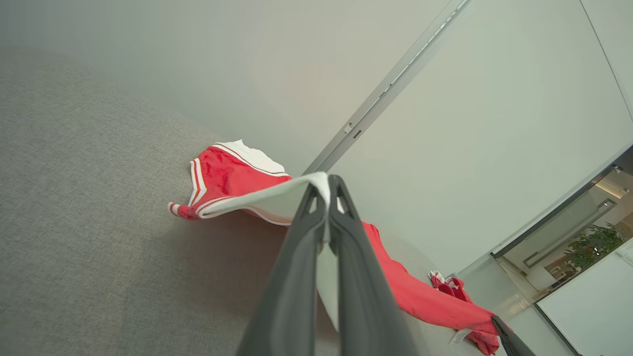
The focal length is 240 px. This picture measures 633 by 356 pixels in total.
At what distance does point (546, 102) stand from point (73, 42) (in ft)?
4.886

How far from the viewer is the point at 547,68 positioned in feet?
2.554

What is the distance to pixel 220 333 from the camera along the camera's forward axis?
0.213m

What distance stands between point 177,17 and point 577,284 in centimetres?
448.0

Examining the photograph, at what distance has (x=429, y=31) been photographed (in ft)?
2.231

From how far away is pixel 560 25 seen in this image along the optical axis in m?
0.711

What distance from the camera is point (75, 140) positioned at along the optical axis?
0.831ft

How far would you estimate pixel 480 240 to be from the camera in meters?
1.174

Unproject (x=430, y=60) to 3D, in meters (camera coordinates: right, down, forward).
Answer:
(0.349, -0.341, 0.732)

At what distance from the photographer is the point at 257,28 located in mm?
625

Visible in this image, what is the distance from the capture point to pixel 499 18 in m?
0.688

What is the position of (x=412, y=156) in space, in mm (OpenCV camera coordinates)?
(356, -52, 901)

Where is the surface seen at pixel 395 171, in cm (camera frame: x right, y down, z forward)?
(30.0, 0.2, 92.4)

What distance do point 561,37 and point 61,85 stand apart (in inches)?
49.20

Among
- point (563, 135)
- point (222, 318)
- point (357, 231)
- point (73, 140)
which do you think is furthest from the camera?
point (563, 135)

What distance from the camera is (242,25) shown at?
617mm

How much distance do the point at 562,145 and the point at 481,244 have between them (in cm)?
56.6

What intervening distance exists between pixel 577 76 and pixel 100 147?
4.335 ft

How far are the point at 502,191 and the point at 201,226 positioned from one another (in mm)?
1205

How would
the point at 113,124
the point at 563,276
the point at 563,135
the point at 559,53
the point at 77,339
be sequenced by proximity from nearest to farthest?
the point at 77,339, the point at 113,124, the point at 559,53, the point at 563,135, the point at 563,276

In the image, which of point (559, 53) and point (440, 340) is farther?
point (559, 53)

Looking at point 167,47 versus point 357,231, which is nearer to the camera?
point 357,231

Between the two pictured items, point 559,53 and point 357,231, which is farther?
point 559,53
